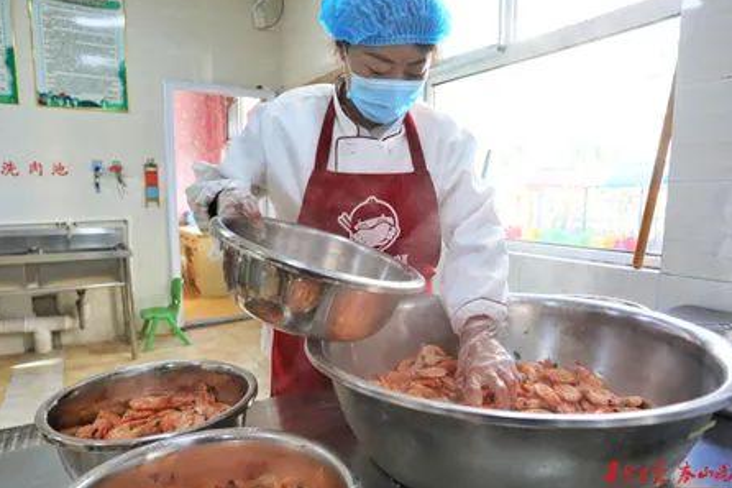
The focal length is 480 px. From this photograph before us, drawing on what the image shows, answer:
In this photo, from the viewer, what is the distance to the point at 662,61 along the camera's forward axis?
7.05 ft

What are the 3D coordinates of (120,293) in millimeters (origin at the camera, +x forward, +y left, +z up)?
(4681, 2335, -478)

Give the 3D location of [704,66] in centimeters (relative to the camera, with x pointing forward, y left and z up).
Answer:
(175, -124, 65)

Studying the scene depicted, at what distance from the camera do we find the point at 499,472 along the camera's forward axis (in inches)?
23.8

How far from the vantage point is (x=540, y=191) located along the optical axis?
2793 mm

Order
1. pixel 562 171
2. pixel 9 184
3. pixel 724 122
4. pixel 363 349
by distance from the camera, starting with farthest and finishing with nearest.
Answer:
pixel 9 184
pixel 562 171
pixel 724 122
pixel 363 349

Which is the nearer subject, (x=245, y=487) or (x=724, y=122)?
(x=245, y=487)

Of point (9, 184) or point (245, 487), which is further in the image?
point (9, 184)

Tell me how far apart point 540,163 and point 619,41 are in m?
0.72

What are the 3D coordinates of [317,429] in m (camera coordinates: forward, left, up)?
(0.93, 0.09, -0.36)

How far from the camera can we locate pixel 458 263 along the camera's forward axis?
3.99 ft

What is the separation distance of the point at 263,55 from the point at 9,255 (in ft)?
10.0

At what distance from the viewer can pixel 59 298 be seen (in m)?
4.44

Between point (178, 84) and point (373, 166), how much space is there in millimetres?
4091

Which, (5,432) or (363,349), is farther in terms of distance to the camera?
(5,432)

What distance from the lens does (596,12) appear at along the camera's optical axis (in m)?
2.37

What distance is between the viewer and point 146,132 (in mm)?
4694

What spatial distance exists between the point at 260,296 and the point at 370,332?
0.66ft

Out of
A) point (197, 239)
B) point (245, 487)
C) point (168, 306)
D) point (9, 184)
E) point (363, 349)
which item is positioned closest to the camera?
point (245, 487)

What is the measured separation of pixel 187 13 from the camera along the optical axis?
4.86 metres

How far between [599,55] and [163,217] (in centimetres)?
402

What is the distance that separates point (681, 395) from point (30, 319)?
479 centimetres

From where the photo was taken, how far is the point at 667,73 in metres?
2.12
